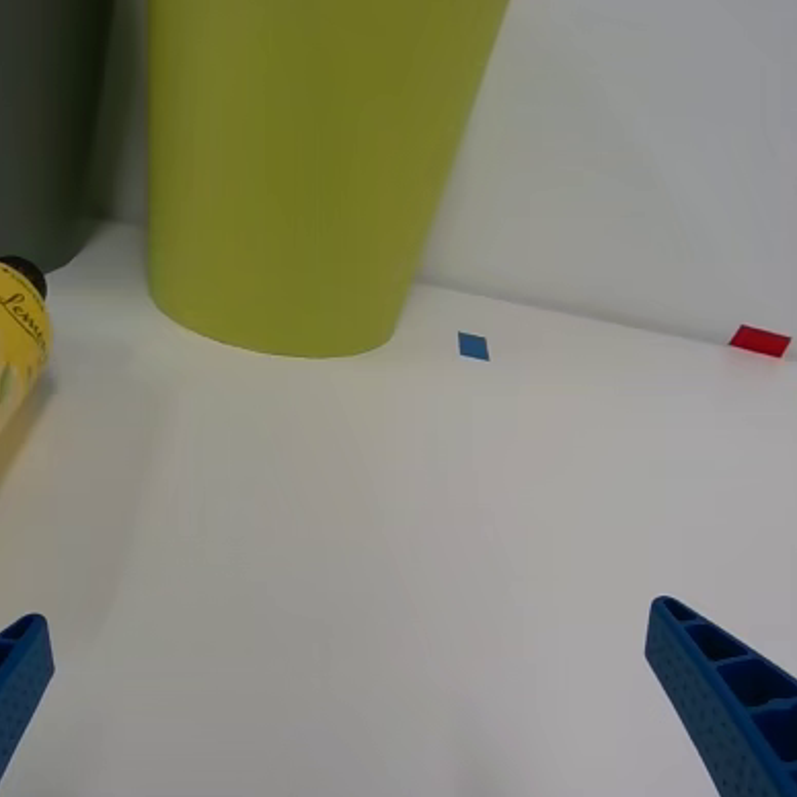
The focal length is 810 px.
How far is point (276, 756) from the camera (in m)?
0.222
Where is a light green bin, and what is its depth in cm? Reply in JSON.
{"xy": [311, 87], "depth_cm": 37.2}
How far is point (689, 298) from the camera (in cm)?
61.2
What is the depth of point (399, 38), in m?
0.365
